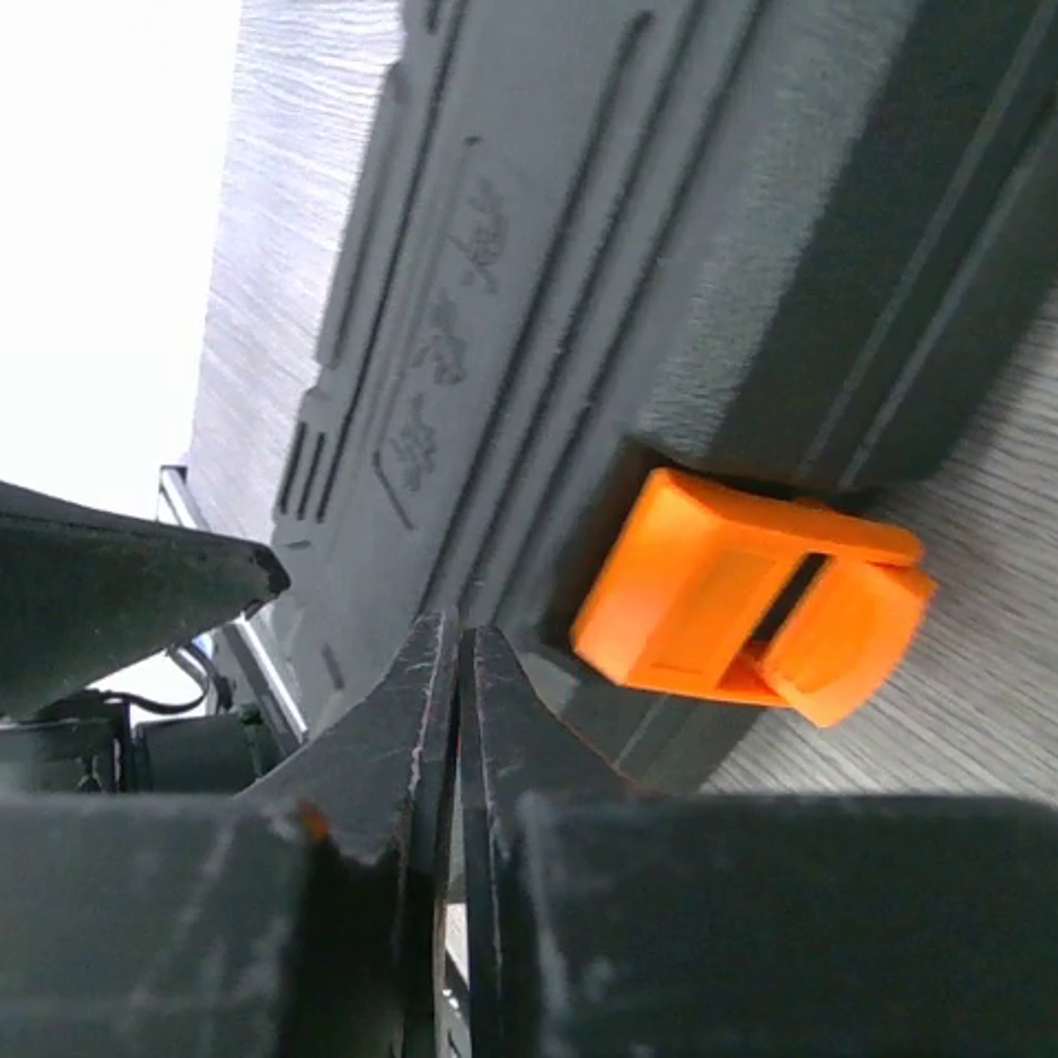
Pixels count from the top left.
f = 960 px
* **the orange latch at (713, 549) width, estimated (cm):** 4.9
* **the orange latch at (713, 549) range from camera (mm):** 143
